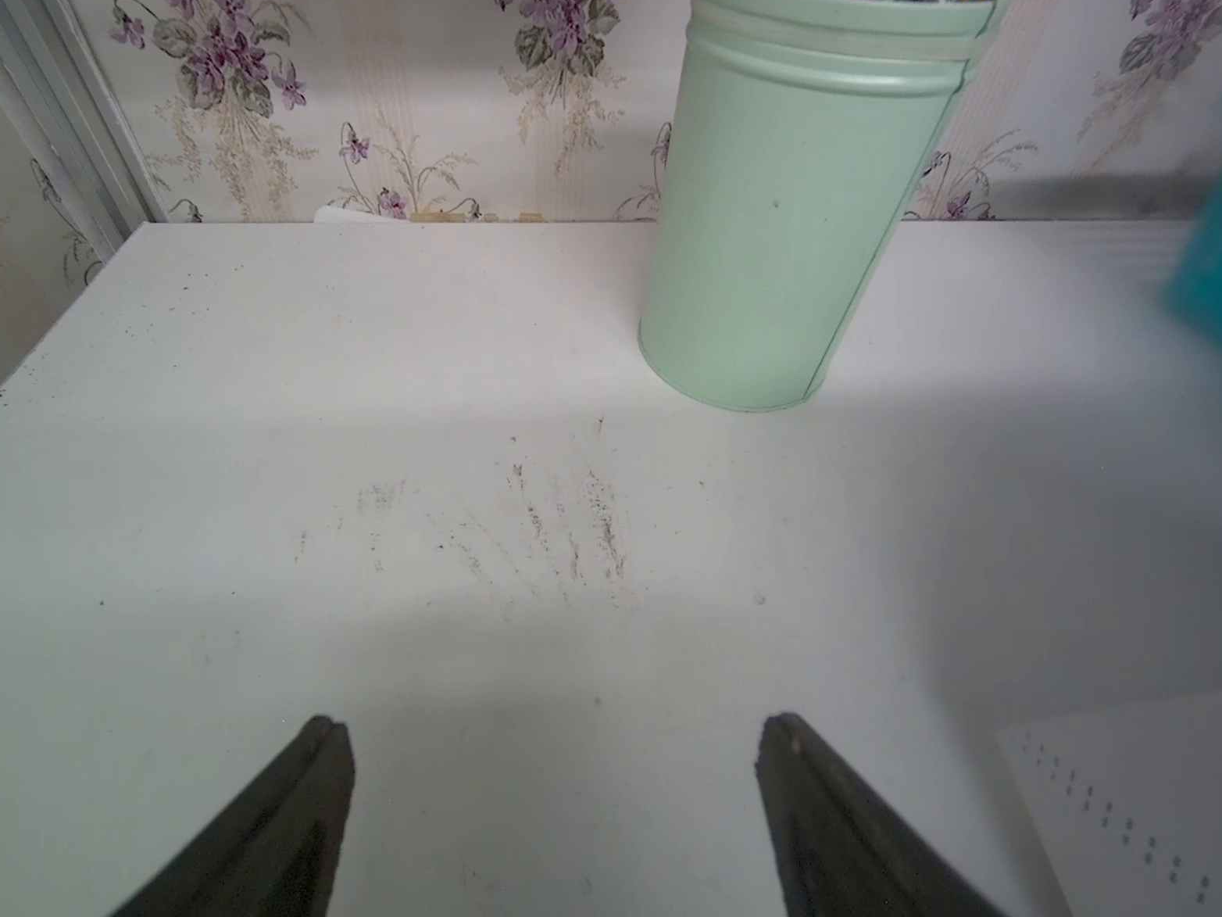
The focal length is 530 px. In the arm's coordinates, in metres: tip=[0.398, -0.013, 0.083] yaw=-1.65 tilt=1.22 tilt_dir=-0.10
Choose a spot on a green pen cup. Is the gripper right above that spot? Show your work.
Green pen cup: pixel (793, 222)
Where the gripper would land: (546, 826)
Error right in the image ≈ 0.089 m
Error up in the image ≈ 0.165 m
Image right, in the arm's axes = (cos(yaw), sin(yaw)) = (cos(-1.65), sin(-1.65)) = (-0.079, -0.997)
Image up, in the arm's axes = (-sin(yaw), cos(yaw)) = (0.997, -0.079)
Move = error right × image right + error up × image up = 0.089 × (-0.079, -0.997) + 0.165 × (0.997, -0.079) = (0.157, -0.102) m
Goal = tip + move = (0.398, -0.013) + (0.157, -0.102) = (0.555, -0.115) m
Length of the move = √(0.157² + (-0.102)²) = 0.187 m
Lined up (within 0.02 m)? 0.187 ≥ 0.02, so no
